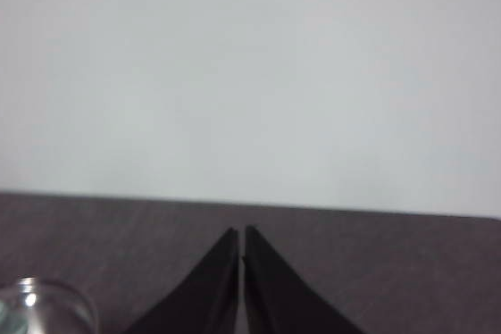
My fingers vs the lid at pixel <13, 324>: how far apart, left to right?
Just about 18.1 centimetres to the left.
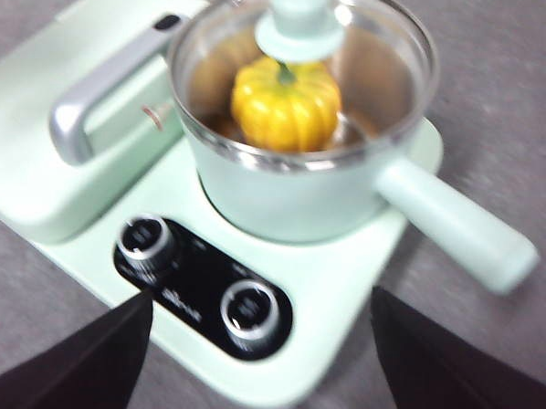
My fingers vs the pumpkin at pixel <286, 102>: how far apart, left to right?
Just about 1.7 centimetres to the right.
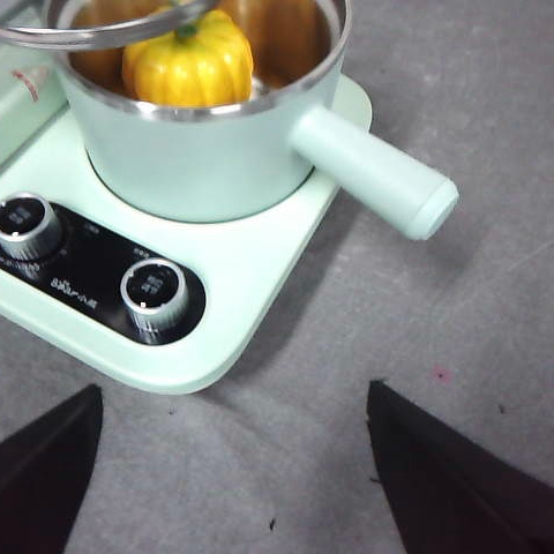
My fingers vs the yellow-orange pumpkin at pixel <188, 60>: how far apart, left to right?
Just about 2.6 centimetres to the left.
